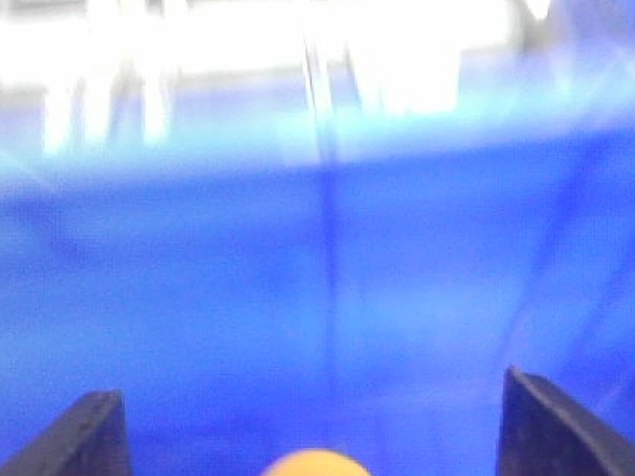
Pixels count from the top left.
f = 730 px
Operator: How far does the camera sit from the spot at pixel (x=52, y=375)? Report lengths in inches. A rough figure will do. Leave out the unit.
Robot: 10
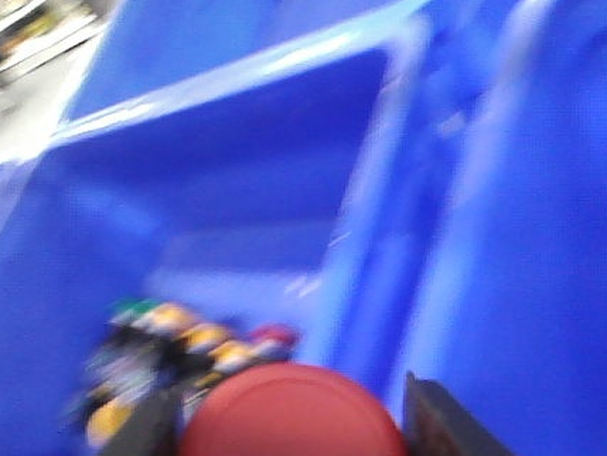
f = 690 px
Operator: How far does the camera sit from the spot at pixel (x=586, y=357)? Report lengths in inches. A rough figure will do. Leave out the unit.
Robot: 12
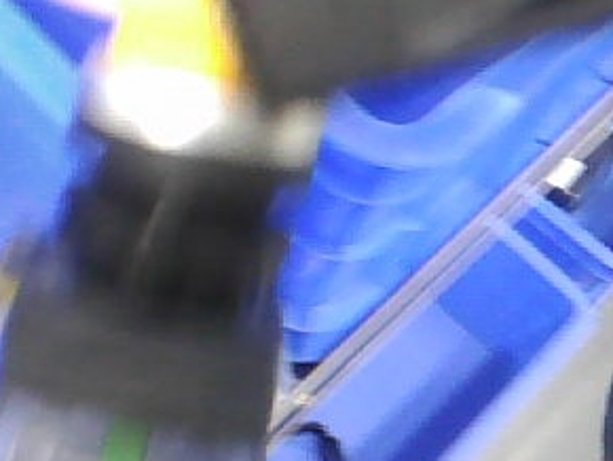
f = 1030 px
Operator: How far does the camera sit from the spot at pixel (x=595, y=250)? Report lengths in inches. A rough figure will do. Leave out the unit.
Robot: 38
